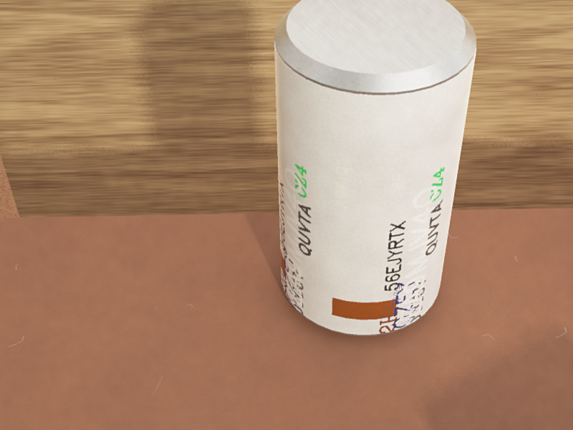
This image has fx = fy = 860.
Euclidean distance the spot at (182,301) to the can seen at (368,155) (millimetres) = 120
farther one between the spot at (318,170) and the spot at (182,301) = spot at (182,301)
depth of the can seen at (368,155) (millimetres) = 274
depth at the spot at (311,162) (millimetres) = 286
